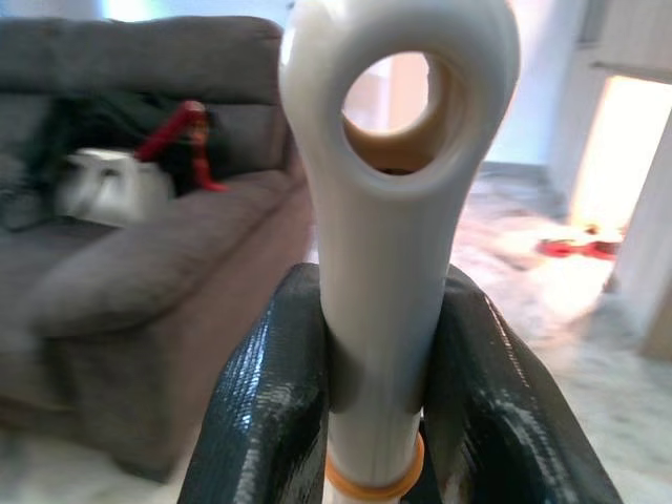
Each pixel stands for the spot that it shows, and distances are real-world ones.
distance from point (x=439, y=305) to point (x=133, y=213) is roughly 1079mm
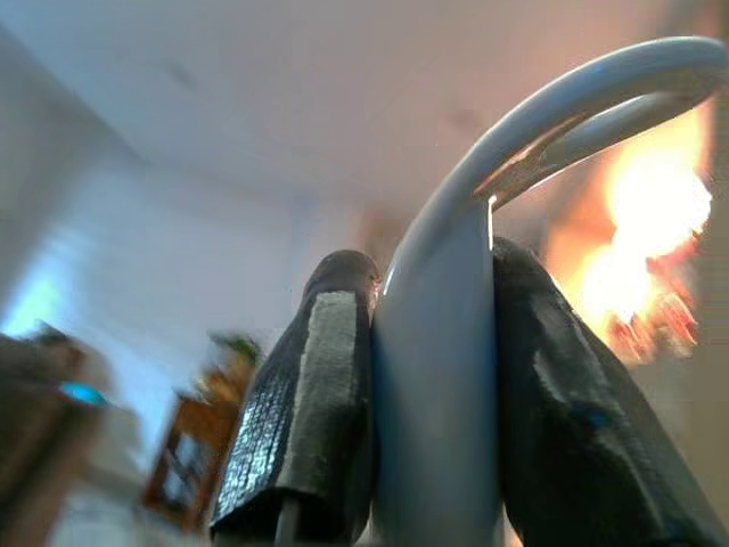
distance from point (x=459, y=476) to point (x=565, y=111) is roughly 55mm
